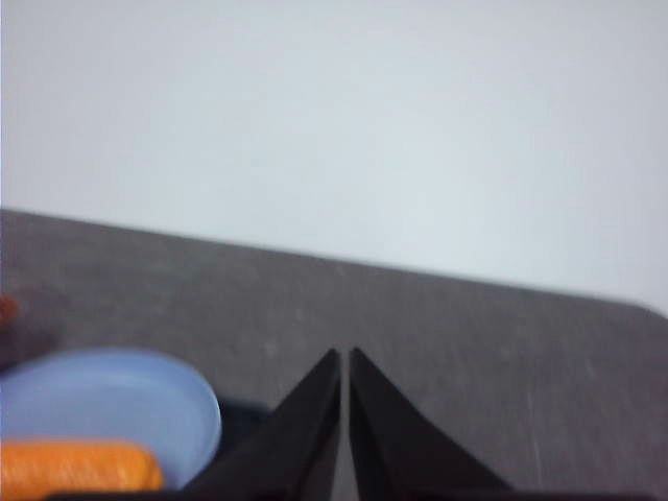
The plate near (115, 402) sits 16 inches from the camera.
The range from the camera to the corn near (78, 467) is 12 inches.
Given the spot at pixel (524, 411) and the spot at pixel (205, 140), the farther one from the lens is the spot at pixel (205, 140).
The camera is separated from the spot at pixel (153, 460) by 13 inches.
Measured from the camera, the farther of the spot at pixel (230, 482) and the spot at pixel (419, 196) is the spot at pixel (419, 196).
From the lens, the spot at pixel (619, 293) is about 30 inches away.
